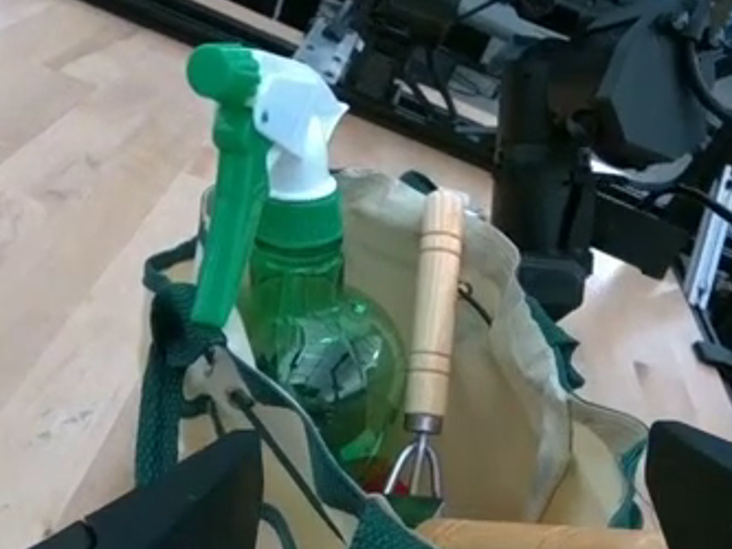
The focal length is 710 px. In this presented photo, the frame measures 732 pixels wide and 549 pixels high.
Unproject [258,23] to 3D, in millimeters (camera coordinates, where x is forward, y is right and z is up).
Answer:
(827, -121, 283)

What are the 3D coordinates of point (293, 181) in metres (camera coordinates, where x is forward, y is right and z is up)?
(0.218, -0.022, 0.028)

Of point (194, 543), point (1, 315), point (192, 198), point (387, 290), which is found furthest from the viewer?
point (192, 198)

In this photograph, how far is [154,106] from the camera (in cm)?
59.4

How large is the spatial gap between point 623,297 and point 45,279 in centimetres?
47.4

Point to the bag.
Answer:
(555, 440)

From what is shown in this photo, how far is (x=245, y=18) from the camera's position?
816mm

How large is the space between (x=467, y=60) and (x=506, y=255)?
869 mm

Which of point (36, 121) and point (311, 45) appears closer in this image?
point (36, 121)

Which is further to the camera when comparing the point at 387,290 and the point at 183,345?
the point at 387,290

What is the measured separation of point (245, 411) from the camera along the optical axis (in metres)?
0.183

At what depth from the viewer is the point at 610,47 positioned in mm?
343

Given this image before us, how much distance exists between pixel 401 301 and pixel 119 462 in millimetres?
146

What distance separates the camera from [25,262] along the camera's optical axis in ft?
1.288

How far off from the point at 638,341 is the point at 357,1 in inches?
16.95

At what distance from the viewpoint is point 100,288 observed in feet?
1.304

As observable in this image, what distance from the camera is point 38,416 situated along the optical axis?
31.7 centimetres

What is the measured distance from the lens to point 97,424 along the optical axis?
1.065ft
